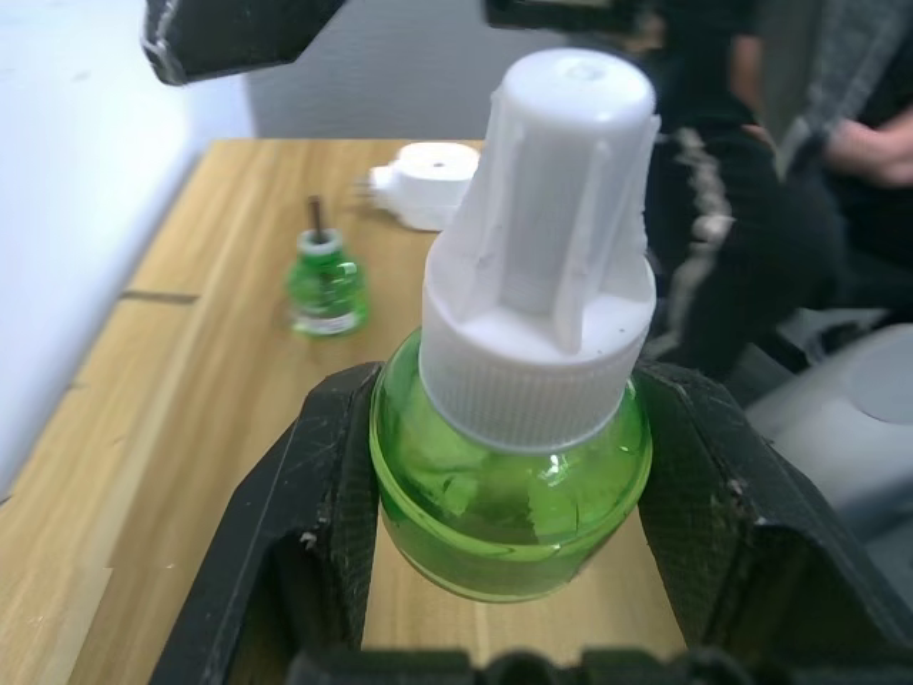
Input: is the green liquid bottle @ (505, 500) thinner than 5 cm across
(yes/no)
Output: Yes.
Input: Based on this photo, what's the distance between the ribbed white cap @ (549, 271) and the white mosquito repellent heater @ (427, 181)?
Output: 33.1 cm.
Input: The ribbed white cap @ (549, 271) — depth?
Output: 5.6 cm.
